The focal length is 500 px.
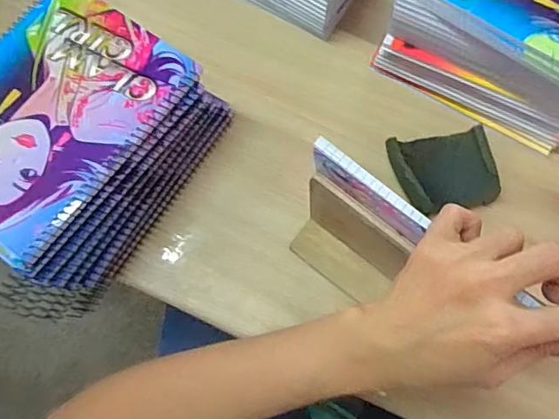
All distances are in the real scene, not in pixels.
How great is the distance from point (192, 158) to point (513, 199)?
304 mm

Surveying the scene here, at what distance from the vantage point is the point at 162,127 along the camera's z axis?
1.354 ft

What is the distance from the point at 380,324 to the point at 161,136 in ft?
0.780

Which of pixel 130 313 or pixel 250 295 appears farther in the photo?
pixel 130 313

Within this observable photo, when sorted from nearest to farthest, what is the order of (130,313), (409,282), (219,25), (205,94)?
(409,282) → (205,94) → (219,25) → (130,313)

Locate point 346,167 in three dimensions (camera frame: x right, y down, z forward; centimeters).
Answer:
(4.3, -2.7, 31.0)

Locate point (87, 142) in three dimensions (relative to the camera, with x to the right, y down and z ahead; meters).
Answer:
(-0.146, -0.053, 0.402)

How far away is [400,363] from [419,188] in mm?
196

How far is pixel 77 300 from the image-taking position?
424 mm

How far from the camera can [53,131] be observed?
405 millimetres

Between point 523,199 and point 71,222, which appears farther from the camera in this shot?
point 523,199

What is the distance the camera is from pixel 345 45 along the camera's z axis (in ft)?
1.708

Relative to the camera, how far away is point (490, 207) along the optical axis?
455mm

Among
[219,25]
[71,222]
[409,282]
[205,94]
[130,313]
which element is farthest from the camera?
[130,313]

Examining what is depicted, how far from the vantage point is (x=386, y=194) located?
0.995 feet

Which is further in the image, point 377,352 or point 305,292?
point 305,292

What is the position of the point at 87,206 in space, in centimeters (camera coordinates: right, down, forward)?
(-14.3, -0.3, 39.7)

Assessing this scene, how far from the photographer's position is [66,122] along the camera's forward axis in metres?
0.408

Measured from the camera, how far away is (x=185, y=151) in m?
0.453

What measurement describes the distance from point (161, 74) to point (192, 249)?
0.511 feet

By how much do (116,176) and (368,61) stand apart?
276 mm

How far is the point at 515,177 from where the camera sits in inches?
18.03

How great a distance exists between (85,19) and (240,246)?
23.2 cm
